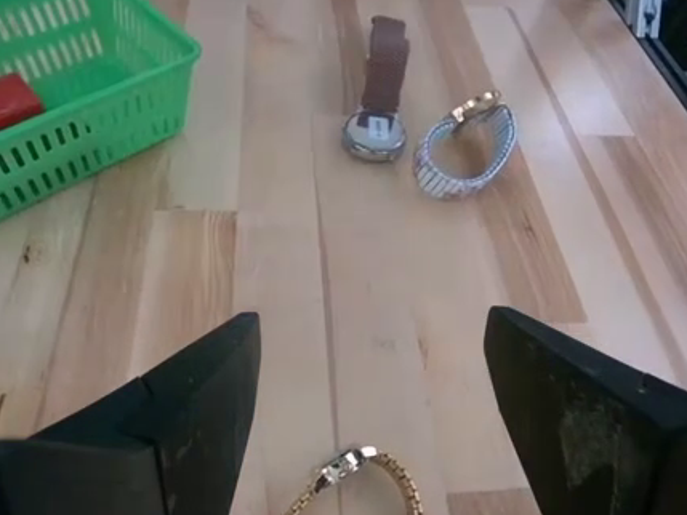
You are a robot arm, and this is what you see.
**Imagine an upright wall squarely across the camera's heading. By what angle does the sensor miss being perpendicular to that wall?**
35°

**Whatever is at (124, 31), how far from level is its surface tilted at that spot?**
78°

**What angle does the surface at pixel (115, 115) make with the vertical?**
9°

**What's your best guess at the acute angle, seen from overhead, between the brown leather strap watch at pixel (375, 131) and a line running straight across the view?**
87°

